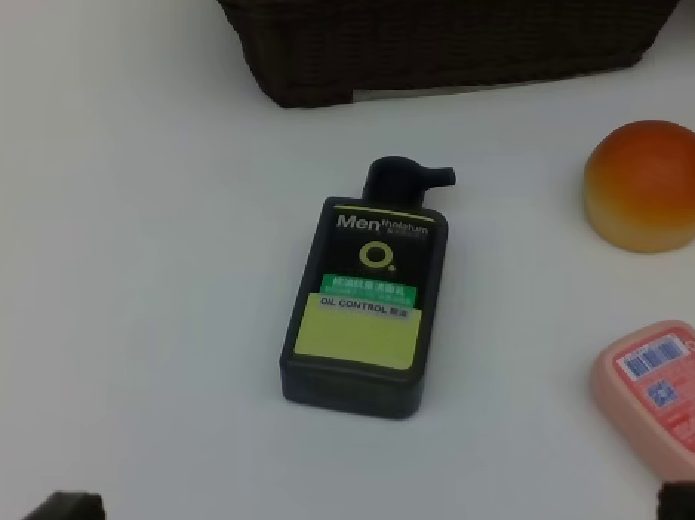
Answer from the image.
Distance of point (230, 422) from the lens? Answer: ~411 millimetres
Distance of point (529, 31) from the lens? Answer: ~507 millimetres
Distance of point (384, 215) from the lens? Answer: ~440 millimetres
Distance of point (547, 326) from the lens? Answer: ~444 millimetres
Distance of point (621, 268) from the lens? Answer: ~465 millimetres
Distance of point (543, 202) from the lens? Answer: ~494 millimetres
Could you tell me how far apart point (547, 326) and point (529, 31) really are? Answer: ~172 millimetres
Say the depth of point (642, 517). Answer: ~383 millimetres
